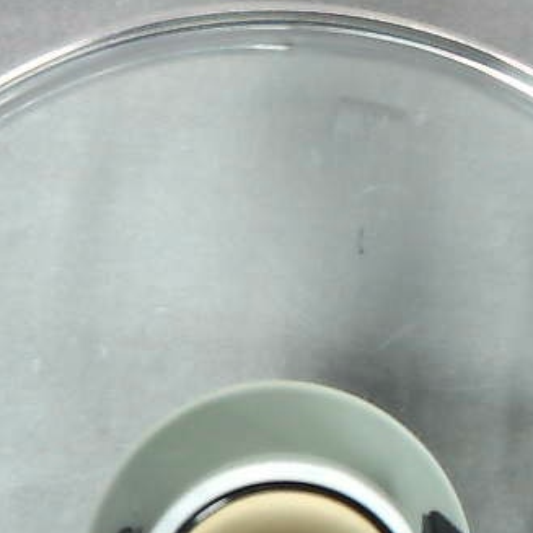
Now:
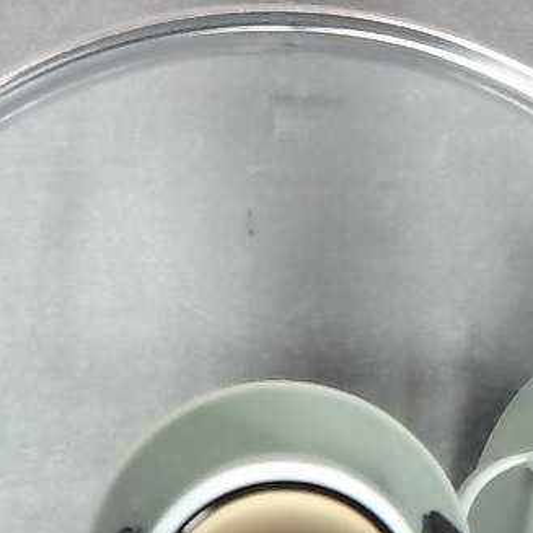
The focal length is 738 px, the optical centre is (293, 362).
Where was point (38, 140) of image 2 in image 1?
[162, 146]
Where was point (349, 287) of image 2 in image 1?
[455, 314]
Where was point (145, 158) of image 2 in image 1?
[264, 171]
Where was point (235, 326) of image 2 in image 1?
[339, 343]
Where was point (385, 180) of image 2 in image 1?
[499, 210]
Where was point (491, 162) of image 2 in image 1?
out of view
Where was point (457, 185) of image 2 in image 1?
out of view
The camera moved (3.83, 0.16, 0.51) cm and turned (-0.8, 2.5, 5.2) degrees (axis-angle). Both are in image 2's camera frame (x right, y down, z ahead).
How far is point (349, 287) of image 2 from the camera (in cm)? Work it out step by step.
In image 1: (455, 314)
Lens distortion: small
Corrected for the turn = (455, 314) rotated by (0.8, -2.5, -5.2) degrees = (416, 291)
Disparity in x = 416 - 349 = 67 px
Pixels from centre = 416 - 293 = 123 px
Depth = (focal length * move right - pixels from centre * move ahead) / disparity = (738 * 3.83 - 123 * 0.51) / 67 = (2826.54 - 62.73) / 67 = 2763.81 / 67 = 41.3 cm
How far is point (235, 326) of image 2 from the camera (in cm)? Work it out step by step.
In image 1: (339, 343)
Lens distortion: small
Corrected for the turn = (339, 343) rotated by (0.8, -2.5, -5.2) degrees = (304, 330)
Disparity in x = 304 - 235 = 69 px
Pixels from centre = 304 - 293 = 11 px
Depth = (focal length * move right - pixels from centre * move ahead) / disparity = (738 * 3.83 - 11 * 0.51) / 69 = (2826.54 - 5.61) / 69 = 2820.93 / 69 = 40.9 cm
